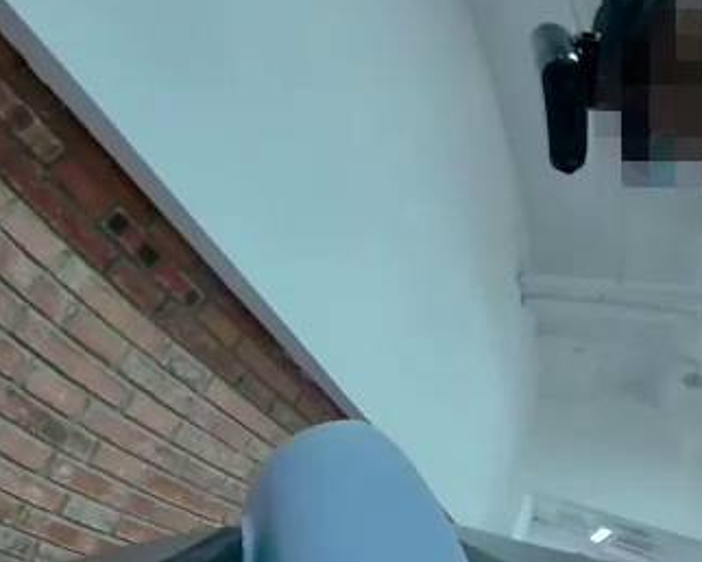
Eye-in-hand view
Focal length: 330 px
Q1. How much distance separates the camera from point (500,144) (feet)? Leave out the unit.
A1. 5.9

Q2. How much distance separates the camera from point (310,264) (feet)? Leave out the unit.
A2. 2.4

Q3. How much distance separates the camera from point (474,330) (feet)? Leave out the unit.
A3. 4.9

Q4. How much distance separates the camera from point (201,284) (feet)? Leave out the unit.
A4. 2.3

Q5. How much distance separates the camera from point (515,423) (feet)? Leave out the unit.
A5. 7.8

